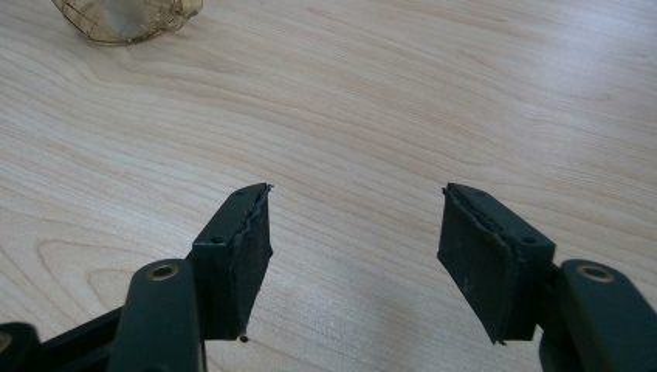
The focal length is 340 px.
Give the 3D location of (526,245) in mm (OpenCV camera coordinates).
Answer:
(40, 12, 68)

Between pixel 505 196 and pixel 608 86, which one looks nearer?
pixel 505 196

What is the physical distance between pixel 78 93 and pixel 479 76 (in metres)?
0.244

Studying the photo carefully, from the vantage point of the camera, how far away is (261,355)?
0.121 m

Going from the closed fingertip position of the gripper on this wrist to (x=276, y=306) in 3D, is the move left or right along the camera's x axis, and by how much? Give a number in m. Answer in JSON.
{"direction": "left", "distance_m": 0.029}

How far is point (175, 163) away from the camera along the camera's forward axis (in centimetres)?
16.8

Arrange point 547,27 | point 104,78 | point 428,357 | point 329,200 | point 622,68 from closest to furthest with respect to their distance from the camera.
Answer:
point 428,357
point 329,200
point 104,78
point 622,68
point 547,27

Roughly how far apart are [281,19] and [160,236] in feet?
0.589

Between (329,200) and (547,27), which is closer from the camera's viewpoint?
(329,200)

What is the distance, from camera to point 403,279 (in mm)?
139

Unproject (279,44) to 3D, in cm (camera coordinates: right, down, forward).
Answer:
(-3.3, -9.6, 22.8)

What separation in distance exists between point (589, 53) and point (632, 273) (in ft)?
0.562

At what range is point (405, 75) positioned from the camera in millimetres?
215

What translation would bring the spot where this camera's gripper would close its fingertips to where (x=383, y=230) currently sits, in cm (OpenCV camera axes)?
(1.6, 1.4, 4.0)

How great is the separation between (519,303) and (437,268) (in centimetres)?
7.2

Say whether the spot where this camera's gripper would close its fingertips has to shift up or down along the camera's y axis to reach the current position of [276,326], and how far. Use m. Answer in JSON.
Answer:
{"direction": "down", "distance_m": 0.047}

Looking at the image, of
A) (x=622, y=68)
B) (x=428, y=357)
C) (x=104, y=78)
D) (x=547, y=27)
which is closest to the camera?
(x=428, y=357)

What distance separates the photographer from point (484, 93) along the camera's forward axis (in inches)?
8.20

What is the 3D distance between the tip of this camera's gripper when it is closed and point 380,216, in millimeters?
47

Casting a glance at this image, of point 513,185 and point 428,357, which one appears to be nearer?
point 428,357

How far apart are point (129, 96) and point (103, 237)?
9.0 cm

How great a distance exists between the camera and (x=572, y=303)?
60 millimetres

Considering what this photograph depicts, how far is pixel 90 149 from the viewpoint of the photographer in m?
0.171

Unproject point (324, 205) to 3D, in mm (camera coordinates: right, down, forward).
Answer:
(-2, 9, 158)

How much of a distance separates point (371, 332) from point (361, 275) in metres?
0.022

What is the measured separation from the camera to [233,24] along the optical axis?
24.0 centimetres

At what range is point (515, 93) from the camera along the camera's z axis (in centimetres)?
21.0
